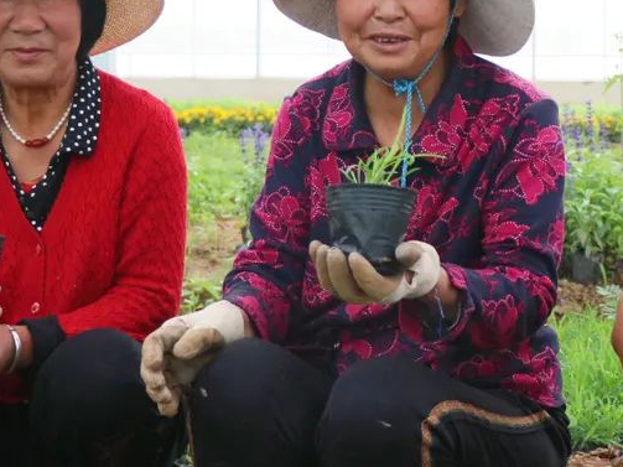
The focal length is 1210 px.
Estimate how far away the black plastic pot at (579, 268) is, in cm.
455.9
